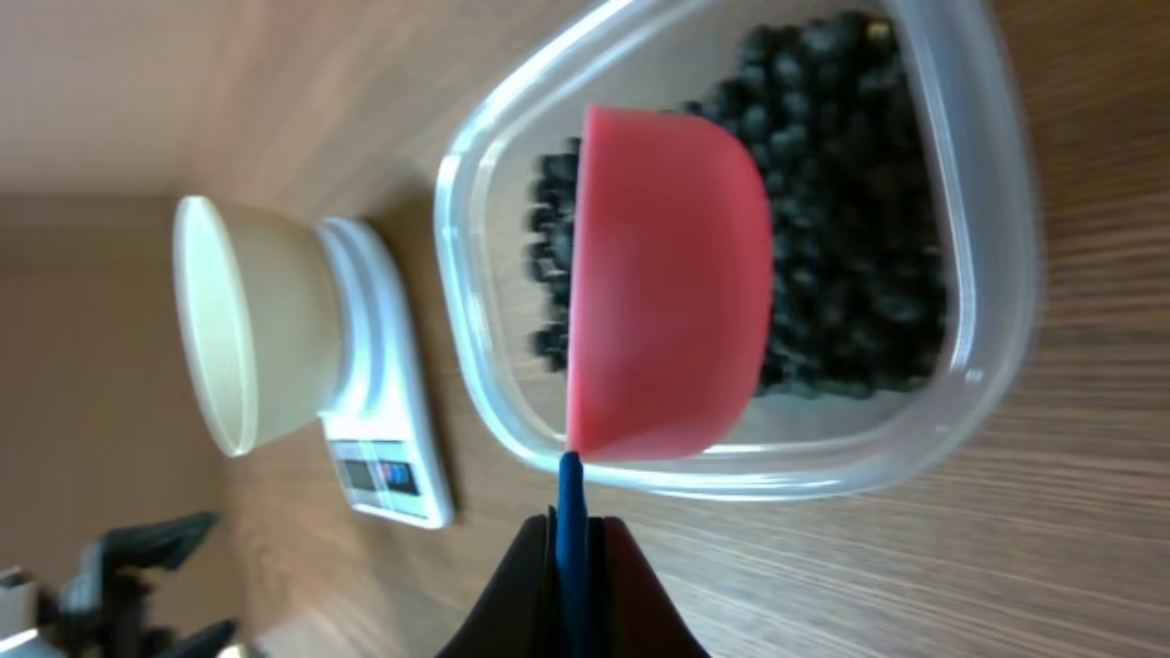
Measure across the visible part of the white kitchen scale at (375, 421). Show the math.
Real size ≈ 21.5 cm
Opposite edges: (332, 218), (399, 519)
Size in the image = √((399 − 332)² + (519 − 218)²) = 308 px
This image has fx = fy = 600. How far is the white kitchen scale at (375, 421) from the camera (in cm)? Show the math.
Depth = focal length × real size ÷ size in the image = 600 × 21.5 ÷ 308 = 41.9 cm
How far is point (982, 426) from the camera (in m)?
0.16
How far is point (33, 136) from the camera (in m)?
0.74
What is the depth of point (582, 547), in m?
0.08
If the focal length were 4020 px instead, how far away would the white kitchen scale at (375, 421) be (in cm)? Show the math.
Depth = focal length × real size ÷ size in the image = 4020 × 21.5 ÷ 308 = 280.6 cm
